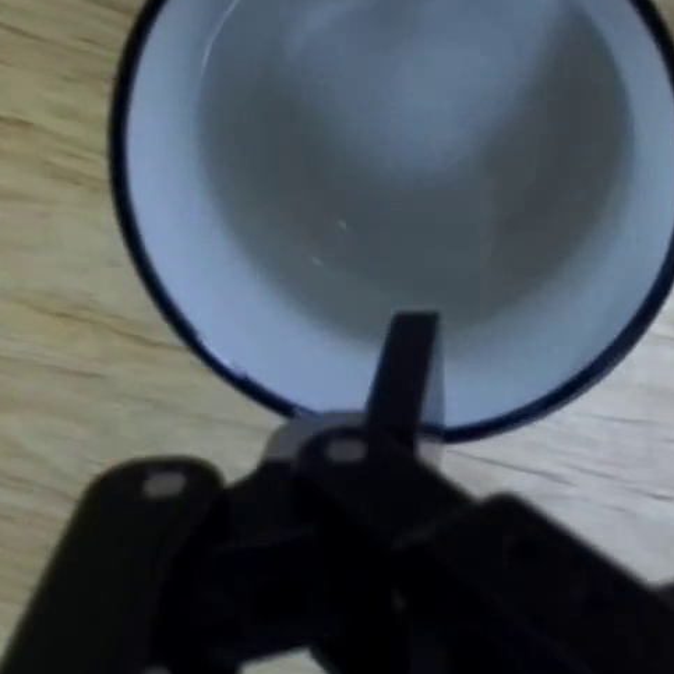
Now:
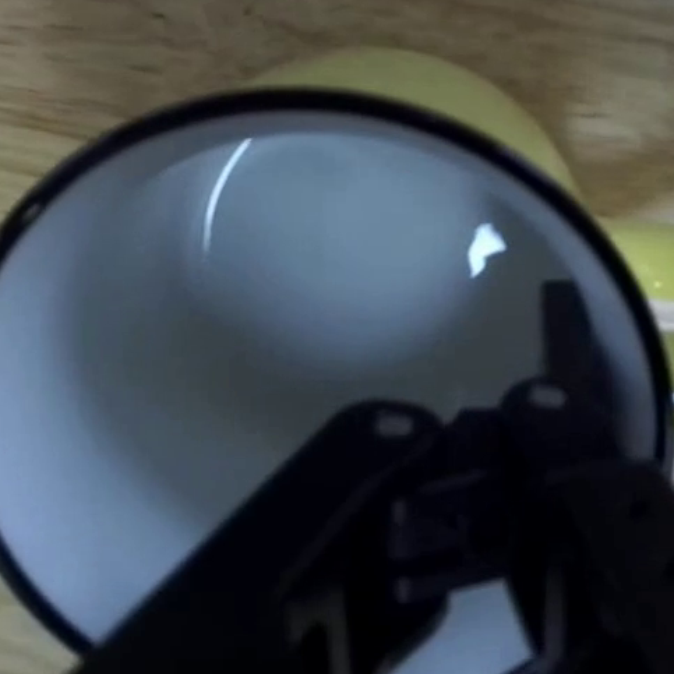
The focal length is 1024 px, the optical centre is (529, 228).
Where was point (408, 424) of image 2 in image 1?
on the gripper
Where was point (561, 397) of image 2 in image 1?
on the gripper
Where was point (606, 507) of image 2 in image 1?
on the gripper
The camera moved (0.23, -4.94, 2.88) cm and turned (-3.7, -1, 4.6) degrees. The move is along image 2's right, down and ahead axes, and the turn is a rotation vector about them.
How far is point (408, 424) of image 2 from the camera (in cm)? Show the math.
In image 1: it moves with the camera, so can't triangulate
Depth ~ 11.8 cm
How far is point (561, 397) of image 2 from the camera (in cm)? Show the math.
In image 1: it moves with the camera, so can't triangulate
Depth ~ 12.6 cm
